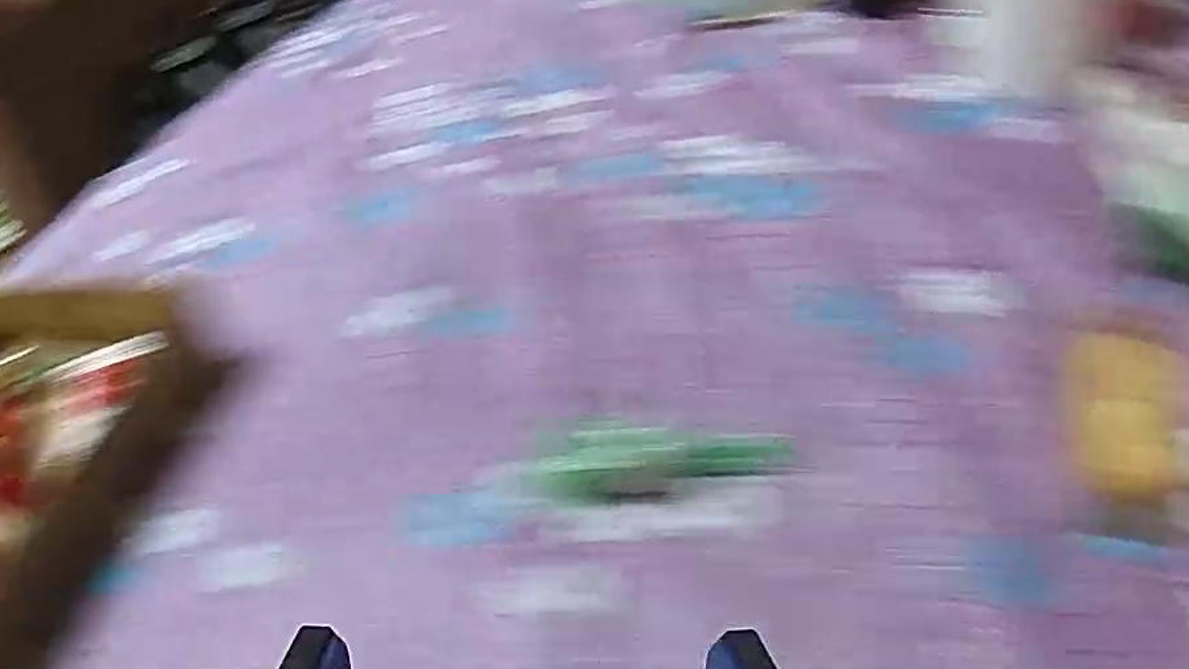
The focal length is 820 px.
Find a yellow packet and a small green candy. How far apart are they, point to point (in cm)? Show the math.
Yellow packet: at (1120, 421), depth ≈ 20.1 cm
Small green candy: at (644, 461), depth ≈ 24.7 cm
Difference across the image ≈ 14.7 cm
Depth difference = 24.7 - 20.1 = 4.6 cm
Total distance = √(difference across the image² + depth difference²) = √(14.7² + 4.6²) = 15.4 cm
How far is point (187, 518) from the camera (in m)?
0.278
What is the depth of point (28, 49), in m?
1.096
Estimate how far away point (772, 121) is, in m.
0.367
